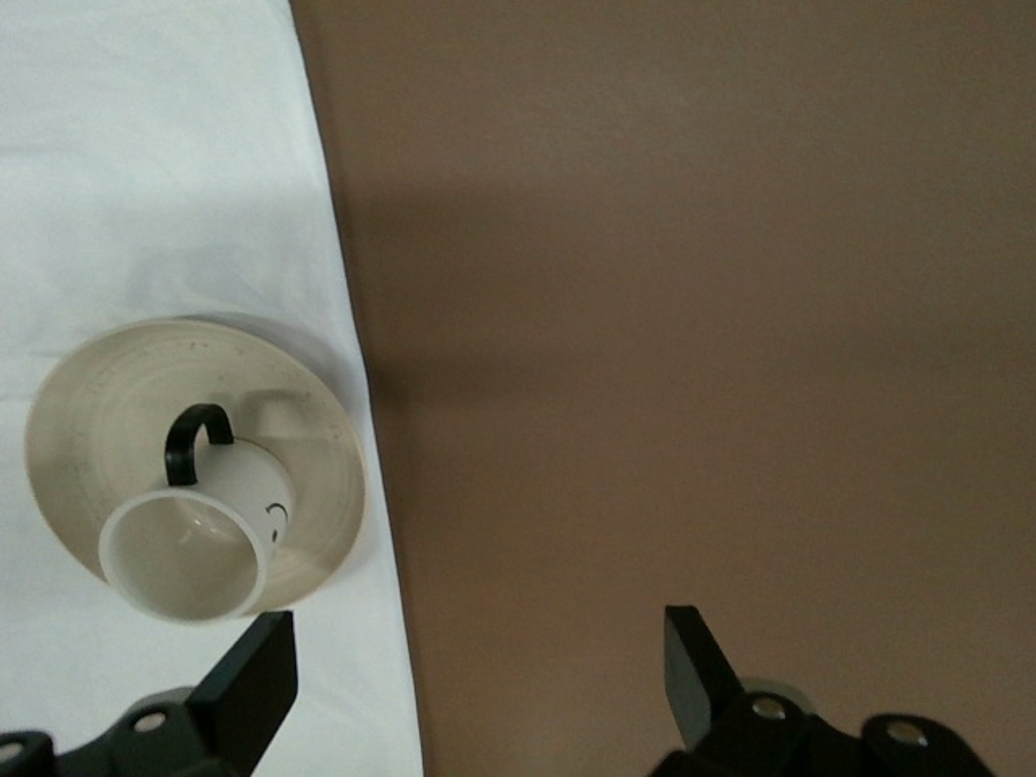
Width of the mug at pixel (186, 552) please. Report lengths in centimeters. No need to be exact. That'd be about 8 cm.
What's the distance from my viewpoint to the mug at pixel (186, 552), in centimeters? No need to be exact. Around 44 cm.
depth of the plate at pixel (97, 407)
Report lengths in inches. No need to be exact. Around 17 in.
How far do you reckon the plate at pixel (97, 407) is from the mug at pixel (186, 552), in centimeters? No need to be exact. I get 12 cm.
